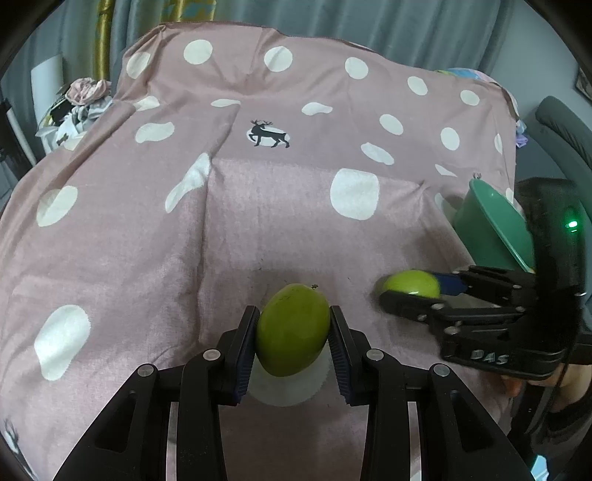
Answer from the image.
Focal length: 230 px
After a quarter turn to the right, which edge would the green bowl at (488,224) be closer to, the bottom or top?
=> bottom
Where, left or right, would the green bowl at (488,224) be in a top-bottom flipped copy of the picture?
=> right
